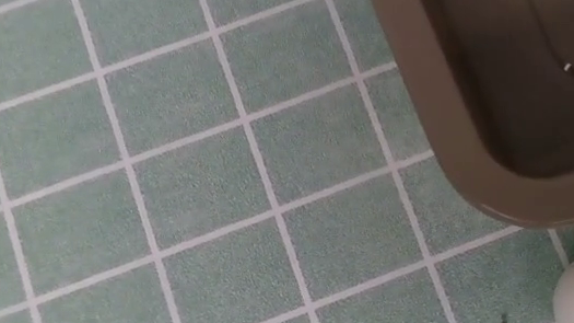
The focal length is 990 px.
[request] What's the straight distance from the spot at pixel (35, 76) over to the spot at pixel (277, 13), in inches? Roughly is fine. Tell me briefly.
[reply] The spot at pixel (35, 76) and the spot at pixel (277, 13) are 4 inches apart.
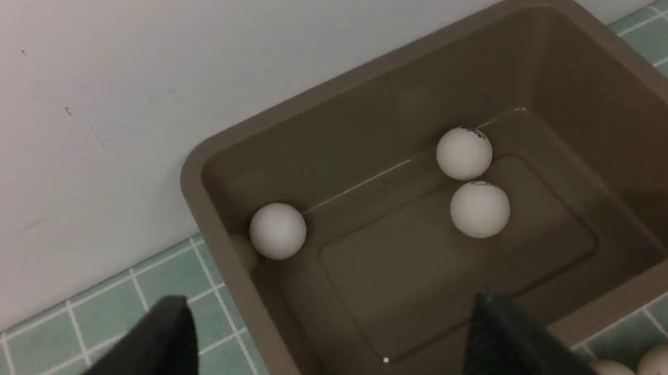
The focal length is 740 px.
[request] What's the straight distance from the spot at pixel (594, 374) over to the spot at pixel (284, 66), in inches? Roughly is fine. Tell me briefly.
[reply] The spot at pixel (594, 374) and the spot at pixel (284, 66) are 16 inches apart.
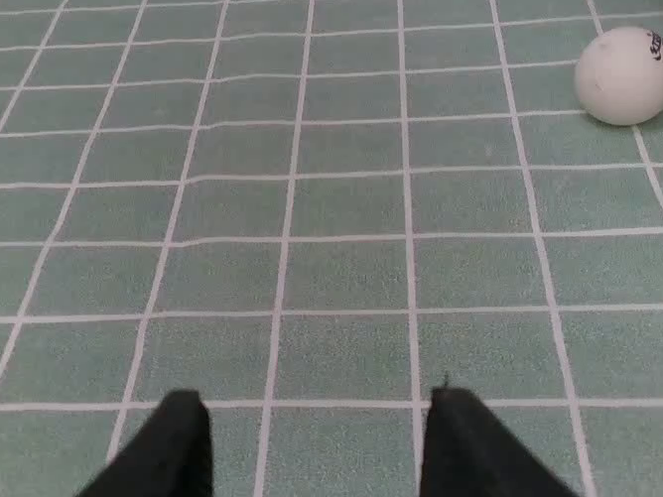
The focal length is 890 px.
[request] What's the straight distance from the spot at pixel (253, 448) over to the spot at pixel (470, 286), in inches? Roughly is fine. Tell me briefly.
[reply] The spot at pixel (253, 448) and the spot at pixel (470, 286) are 4 inches apart.
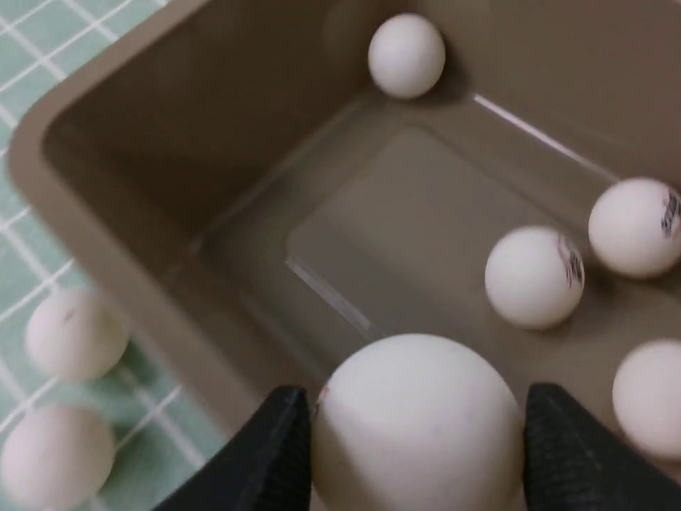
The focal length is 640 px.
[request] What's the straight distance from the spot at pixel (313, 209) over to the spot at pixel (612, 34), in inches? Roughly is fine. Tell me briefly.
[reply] The spot at pixel (313, 209) and the spot at pixel (612, 34) are 6 inches apart.
